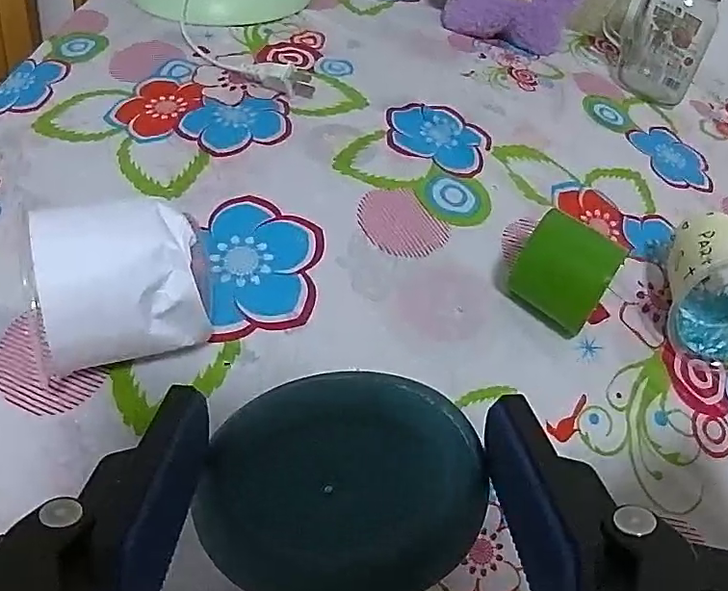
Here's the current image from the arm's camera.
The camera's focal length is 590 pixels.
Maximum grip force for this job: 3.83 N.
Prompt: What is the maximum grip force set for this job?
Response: The maximum grip force is set to 3.83 N.

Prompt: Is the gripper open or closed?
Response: Open, with its fingers apart.

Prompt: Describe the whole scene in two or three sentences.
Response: A table is covered with a bright floral cloth, and several items are spread over it, including a white paper-covered cylinder, a green cylinder lying on its side and a container with blue contents at the right. A white cord with a plug, something purple and fuzzy, and a clear glass jar are towards the back. Two dark gripper fingers reach in from the bottom, on either side of a dark green round object.

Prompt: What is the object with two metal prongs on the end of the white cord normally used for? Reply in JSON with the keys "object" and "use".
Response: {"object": "power plug", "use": "connecting an electrical device to a wall outlet"}

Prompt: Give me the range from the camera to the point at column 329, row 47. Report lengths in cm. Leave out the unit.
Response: 47

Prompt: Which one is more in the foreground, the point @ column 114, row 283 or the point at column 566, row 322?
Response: point @ column 114, row 283

